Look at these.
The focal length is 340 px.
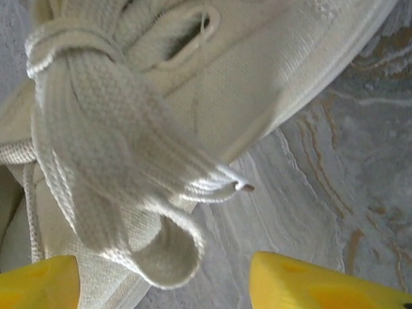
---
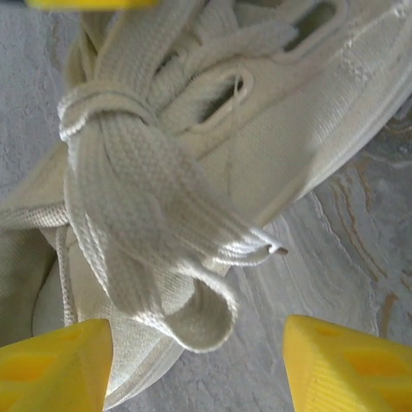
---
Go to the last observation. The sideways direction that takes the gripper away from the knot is right.
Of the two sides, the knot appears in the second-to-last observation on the left.
